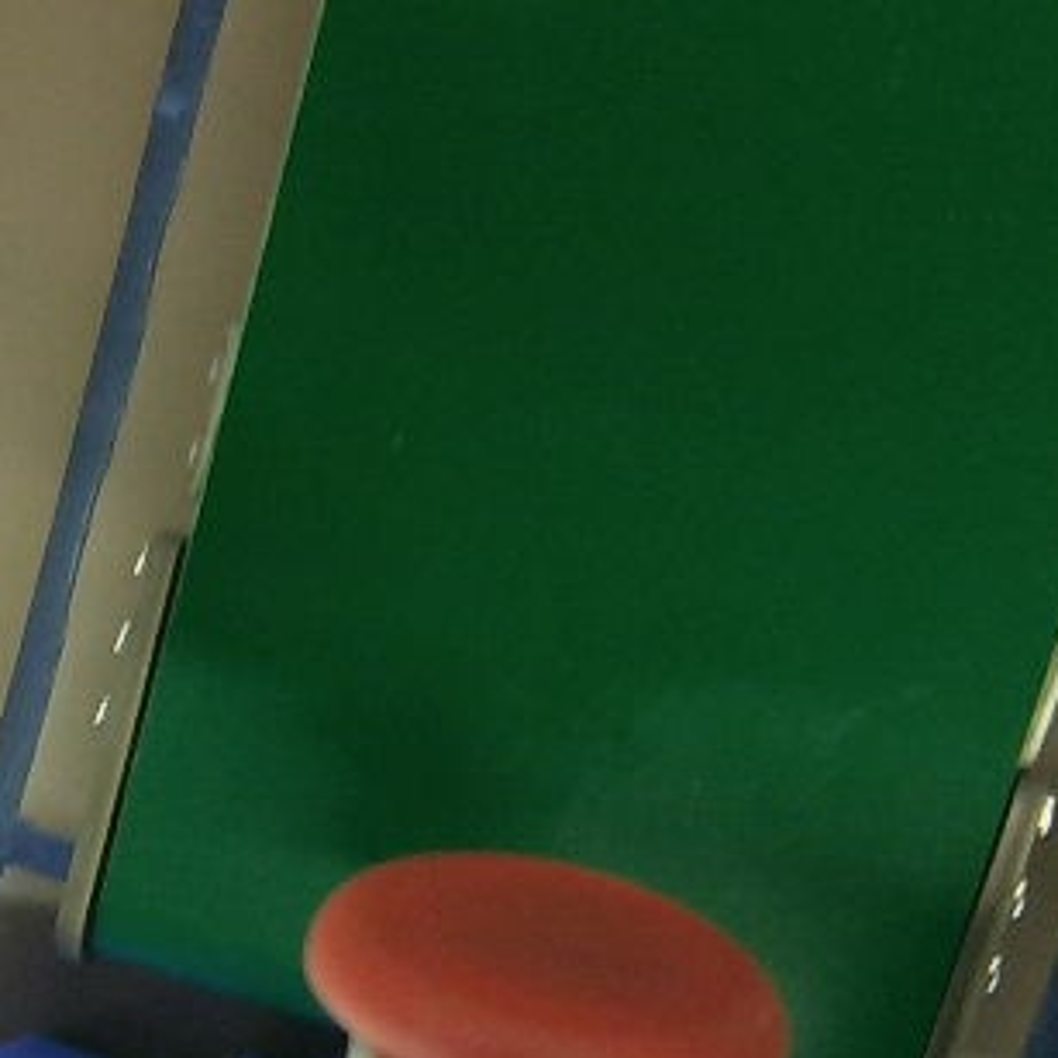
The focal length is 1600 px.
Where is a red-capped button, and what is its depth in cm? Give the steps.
Location: (563, 1011)
Endpoints: (303, 959), (786, 1056)
Span in the image = sqrt((786 - 303)**2 + (1056 - 959)**2) = 493 px
Real span ~ 4.4 cm
Depth = focal length * real span / span in the image = 1600 * 4.4 / 493 = 14.3 cm
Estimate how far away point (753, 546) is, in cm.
27.3
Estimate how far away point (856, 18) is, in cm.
26.3
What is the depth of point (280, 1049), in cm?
36.9
